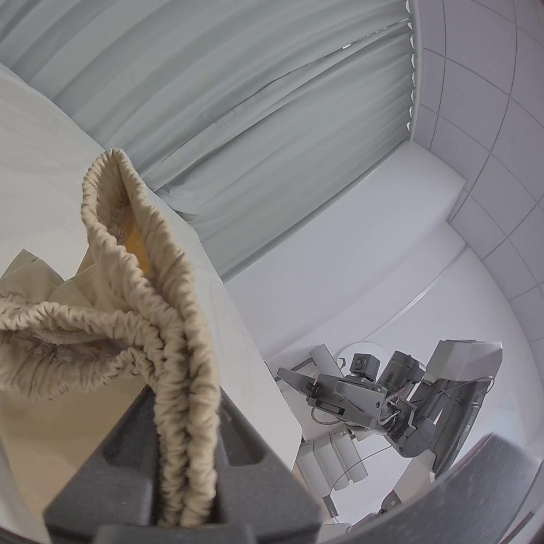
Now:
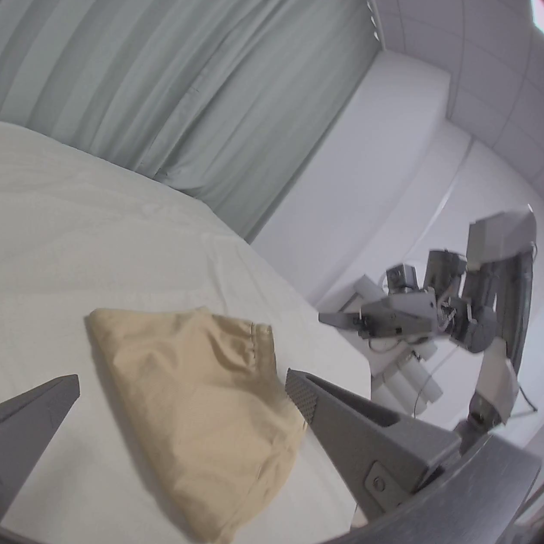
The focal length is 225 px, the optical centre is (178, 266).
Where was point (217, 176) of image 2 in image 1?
[216, 209]
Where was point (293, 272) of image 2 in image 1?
[257, 321]
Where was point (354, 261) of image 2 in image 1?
[318, 328]
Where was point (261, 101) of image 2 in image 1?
[280, 154]
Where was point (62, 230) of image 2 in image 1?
[46, 225]
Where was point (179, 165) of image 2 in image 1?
[183, 188]
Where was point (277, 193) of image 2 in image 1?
[266, 243]
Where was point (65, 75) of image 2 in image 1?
[108, 66]
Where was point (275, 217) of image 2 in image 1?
[257, 264]
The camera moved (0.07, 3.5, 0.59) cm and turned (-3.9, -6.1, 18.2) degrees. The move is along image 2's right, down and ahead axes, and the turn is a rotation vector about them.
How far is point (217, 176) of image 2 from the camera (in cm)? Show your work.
Same point in image 1: (216, 209)
Lens distortion: small
With the camera's turn undone = (216, 209) rotated by (3.9, 6.1, -18.2) degrees = (219, 178)
Parallax in x = 219 - 217 = 2 px, too small to triangulate
Depth ≈ 151.2 cm
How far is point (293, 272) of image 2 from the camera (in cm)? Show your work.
Same point in image 1: (257, 321)
Lens distortion: too large to triangulate
Depth ≈ 203.0 cm
